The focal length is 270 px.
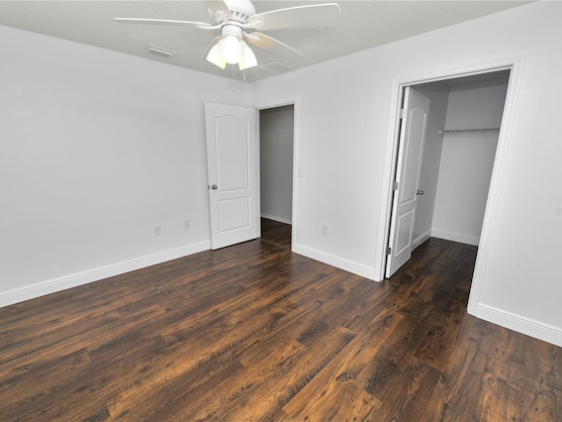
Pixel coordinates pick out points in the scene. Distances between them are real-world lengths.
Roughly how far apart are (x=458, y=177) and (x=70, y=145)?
518cm

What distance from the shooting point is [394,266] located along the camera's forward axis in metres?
3.17

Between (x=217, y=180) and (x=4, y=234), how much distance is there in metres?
2.25

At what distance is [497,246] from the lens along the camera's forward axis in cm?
229

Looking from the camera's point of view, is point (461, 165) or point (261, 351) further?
point (461, 165)

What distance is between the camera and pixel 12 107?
7.54 ft

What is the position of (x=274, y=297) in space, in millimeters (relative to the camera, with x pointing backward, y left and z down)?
(-2712, 69, 876)

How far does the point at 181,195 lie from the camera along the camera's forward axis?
11.8ft

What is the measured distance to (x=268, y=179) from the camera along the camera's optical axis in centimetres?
582

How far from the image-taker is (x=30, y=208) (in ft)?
8.15

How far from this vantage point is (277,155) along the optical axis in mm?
5559

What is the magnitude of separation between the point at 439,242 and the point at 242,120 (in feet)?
11.9

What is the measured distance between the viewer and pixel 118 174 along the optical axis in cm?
298

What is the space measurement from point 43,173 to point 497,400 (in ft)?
13.0

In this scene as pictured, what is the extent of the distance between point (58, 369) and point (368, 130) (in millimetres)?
3309

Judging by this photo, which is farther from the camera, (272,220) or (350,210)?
(272,220)

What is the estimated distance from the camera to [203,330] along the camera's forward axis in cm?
221

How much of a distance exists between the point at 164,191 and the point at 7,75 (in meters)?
1.71

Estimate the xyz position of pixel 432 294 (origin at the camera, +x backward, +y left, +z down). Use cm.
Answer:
(-279, -155, 86)

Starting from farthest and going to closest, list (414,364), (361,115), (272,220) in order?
1. (272,220)
2. (361,115)
3. (414,364)

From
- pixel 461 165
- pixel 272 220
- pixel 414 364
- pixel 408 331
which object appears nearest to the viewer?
pixel 414 364

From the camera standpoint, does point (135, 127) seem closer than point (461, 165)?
Yes

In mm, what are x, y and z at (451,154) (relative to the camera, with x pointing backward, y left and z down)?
(-4317, -2690, -897)
